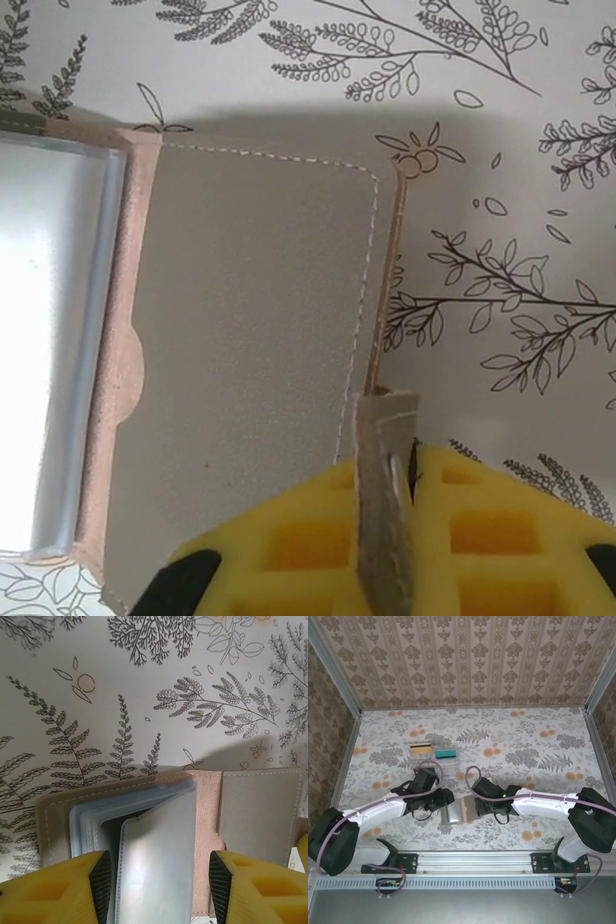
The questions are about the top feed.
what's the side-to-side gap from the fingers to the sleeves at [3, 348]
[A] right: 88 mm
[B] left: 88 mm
[B] left: 88 mm
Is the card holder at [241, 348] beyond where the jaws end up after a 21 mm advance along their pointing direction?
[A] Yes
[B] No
[A] Yes
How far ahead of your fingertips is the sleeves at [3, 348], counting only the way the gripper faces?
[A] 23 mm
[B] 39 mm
[B] 39 mm
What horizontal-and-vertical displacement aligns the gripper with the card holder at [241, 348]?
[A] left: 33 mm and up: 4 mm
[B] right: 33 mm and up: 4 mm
[A] left: 33 mm and up: 4 mm
